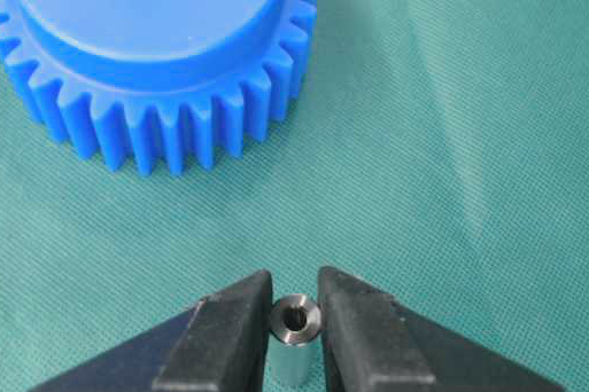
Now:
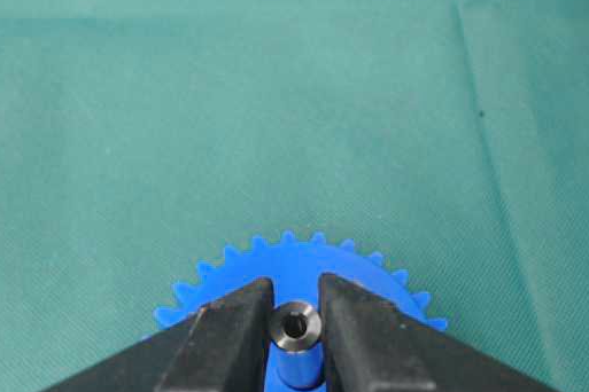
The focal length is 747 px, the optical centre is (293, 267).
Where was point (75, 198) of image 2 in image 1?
out of view
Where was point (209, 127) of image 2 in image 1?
out of view
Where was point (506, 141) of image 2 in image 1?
out of view
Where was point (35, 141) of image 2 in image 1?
out of view
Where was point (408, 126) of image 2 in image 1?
out of view
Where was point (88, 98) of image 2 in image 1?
out of view
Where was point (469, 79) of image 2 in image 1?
out of view
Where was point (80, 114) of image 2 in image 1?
out of view
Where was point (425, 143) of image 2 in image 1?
out of view
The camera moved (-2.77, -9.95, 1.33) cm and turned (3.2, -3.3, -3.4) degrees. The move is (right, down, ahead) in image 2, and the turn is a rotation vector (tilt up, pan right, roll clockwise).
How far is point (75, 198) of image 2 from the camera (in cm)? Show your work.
Match in image 1: out of view, so can't triangulate
Estimated depth ≈ 24.5 cm
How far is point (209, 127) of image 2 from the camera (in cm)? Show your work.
Match in image 1: out of view, so can't triangulate
Estimated depth ≈ 25.8 cm
